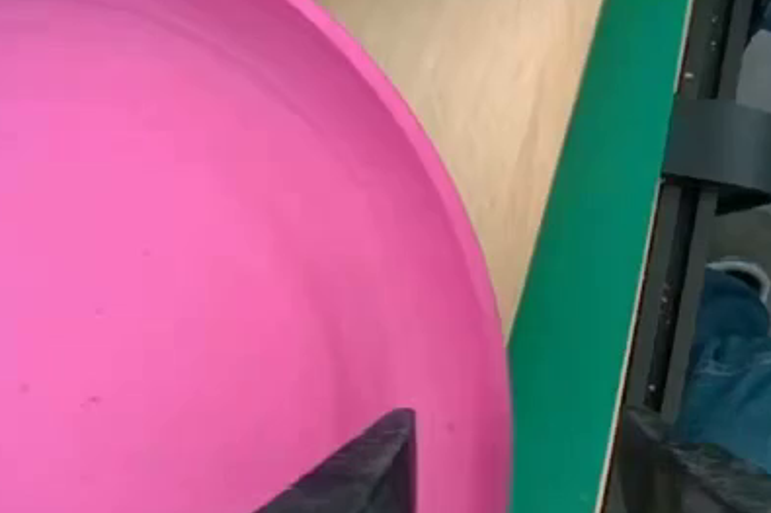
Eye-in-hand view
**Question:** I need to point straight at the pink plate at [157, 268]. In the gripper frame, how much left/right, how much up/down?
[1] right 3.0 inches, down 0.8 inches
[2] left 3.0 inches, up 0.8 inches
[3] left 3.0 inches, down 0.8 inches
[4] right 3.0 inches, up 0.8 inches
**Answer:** [2] left 3.0 inches, up 0.8 inches

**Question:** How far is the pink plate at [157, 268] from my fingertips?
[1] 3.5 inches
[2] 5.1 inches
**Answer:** [1] 3.5 inches

